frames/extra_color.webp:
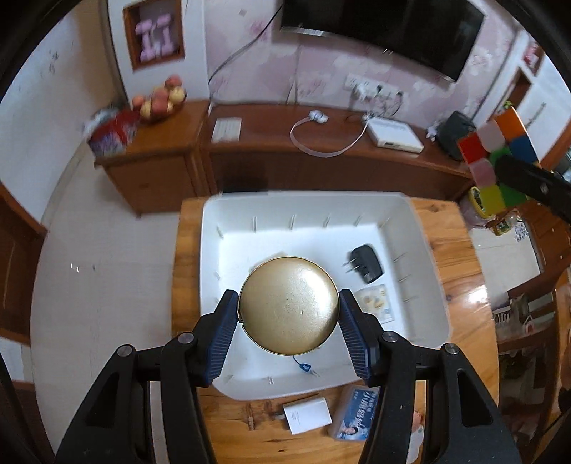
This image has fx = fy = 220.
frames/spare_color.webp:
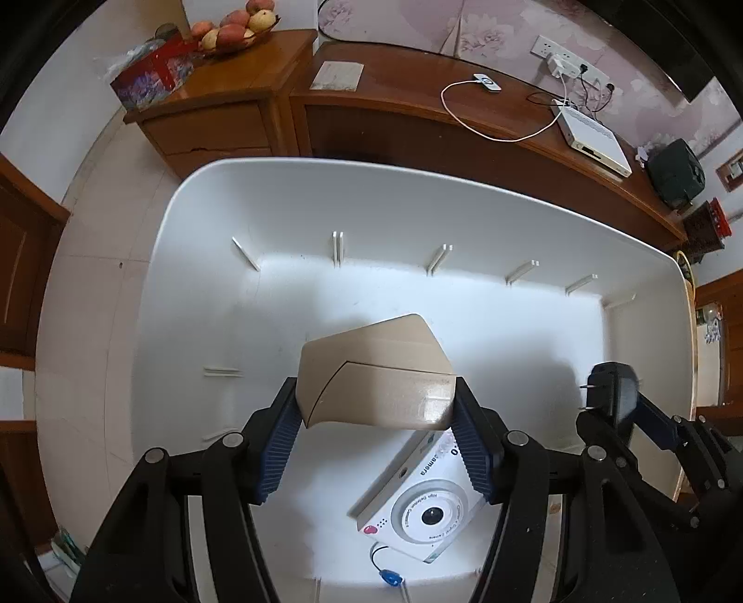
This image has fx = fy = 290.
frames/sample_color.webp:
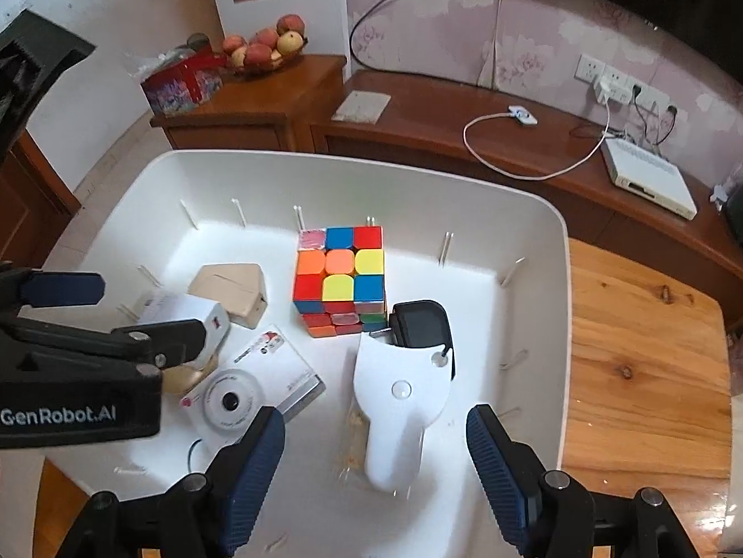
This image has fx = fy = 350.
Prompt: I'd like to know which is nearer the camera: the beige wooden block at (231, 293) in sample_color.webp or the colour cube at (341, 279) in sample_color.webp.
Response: the colour cube

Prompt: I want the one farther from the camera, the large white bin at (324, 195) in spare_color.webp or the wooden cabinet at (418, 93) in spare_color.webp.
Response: the wooden cabinet

